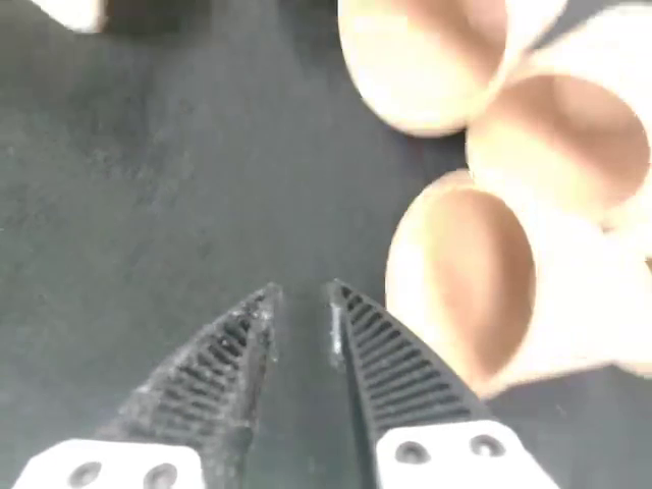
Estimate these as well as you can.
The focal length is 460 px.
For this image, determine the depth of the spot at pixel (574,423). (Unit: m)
0.240 metres

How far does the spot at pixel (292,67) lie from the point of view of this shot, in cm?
20.0 centimetres

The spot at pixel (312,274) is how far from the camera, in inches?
7.6 inches

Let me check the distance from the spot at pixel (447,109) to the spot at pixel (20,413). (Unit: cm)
20.0 centimetres

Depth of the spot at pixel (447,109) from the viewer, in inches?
8.1 inches

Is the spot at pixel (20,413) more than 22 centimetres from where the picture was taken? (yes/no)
no

